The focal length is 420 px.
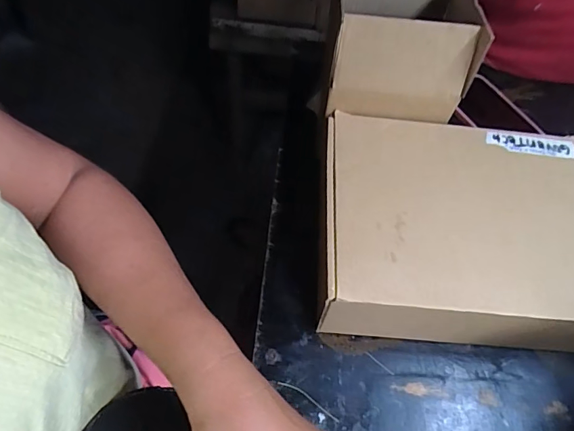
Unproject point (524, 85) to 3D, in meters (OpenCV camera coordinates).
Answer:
(0.336, -0.184, 0.583)

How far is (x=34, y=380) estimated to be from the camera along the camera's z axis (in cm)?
20.4

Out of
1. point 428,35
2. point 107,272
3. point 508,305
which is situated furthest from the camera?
point 428,35

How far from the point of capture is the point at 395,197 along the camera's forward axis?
36.8 centimetres

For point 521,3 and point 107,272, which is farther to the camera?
point 521,3

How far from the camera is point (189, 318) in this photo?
0.824 feet

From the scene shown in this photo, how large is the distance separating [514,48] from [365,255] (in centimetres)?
41.6

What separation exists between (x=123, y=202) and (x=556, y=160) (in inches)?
16.08

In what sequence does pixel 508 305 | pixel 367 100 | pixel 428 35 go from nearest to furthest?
pixel 508 305, pixel 428 35, pixel 367 100

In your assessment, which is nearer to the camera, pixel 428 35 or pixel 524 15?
pixel 428 35

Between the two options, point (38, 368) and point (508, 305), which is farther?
point (508, 305)

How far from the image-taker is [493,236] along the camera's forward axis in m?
0.363

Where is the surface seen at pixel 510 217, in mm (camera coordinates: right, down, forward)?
(202, 2, 374)

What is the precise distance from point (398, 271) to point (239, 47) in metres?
0.985

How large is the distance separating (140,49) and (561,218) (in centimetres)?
168.1

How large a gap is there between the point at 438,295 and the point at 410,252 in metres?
0.041

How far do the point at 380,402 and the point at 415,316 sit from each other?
81 mm

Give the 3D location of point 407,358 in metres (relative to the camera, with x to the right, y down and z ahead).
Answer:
(0.107, 0.126, 0.368)

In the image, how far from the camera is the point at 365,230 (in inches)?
13.84

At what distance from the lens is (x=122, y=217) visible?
30.3 centimetres

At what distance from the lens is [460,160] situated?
403 mm

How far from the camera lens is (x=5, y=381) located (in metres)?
0.190

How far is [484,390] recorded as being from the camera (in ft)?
1.169
